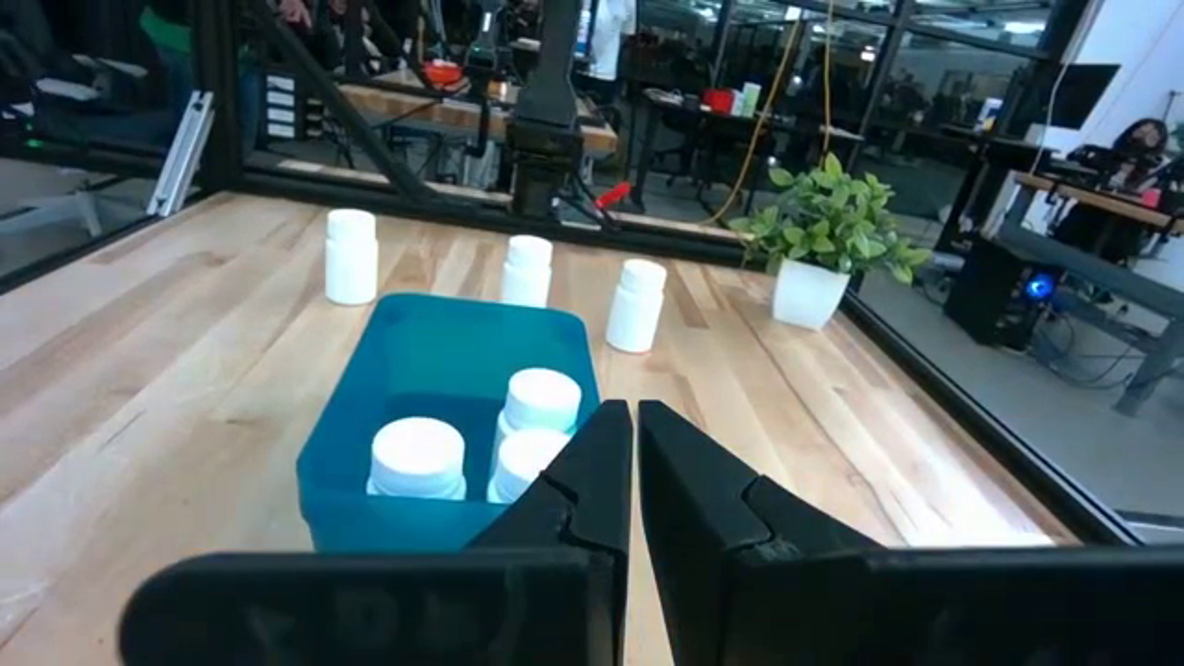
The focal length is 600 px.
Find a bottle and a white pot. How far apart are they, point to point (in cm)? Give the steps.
Bottle: at (635, 313), depth ≈ 48.7 cm
White pot: at (807, 295), depth ≈ 59.1 cm
Gap across the image ≈ 17.9 cm
Depth gap = 59.1 - 48.7 = 10.4 cm
Total distance = √(gap across the image² + depth gap²) = √(17.9² + 10.4²) = 20.7 cm
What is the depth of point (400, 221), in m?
0.689
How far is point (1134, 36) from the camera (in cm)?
336.2
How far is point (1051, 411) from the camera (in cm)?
255.1
